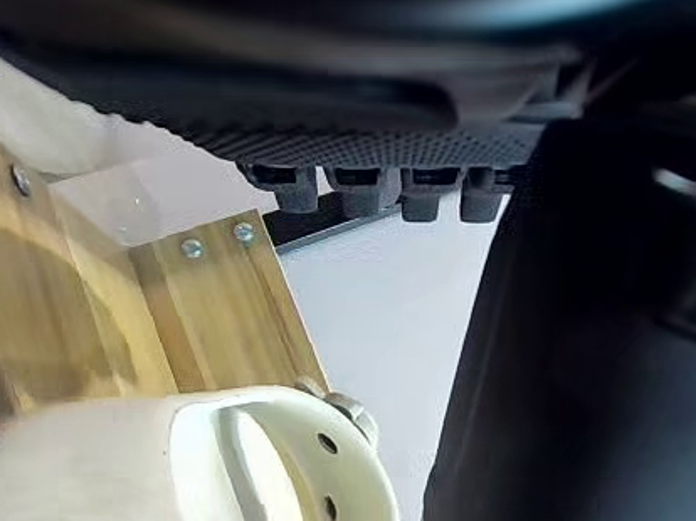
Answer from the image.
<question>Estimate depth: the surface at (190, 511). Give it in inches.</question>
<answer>About 4.0 in from the camera.</answer>
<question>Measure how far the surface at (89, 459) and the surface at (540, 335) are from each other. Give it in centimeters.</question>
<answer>Approximately 9.3 cm.</answer>
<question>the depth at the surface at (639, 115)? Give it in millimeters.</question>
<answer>The depth is 46 mm.</answer>
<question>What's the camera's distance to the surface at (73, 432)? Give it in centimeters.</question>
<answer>Roughly 10.9 cm.</answer>
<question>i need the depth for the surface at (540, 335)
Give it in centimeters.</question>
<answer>About 5.1 cm.</answer>
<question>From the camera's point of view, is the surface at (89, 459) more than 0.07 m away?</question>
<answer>Yes</answer>
